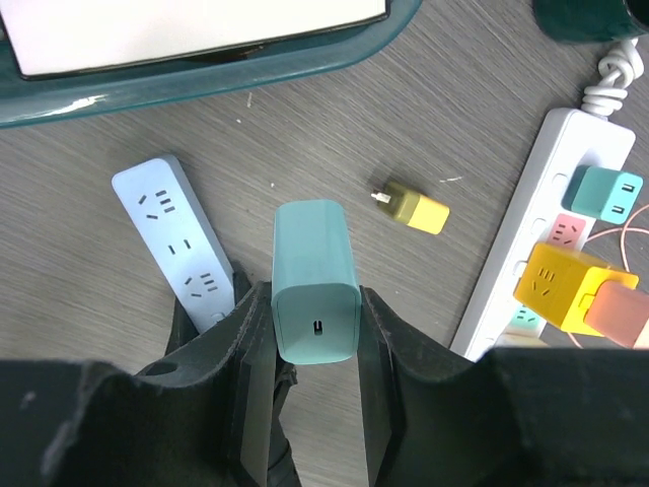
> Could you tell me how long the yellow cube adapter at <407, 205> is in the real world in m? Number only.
0.061
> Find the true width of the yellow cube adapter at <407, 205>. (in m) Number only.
0.026
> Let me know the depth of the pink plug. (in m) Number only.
0.299
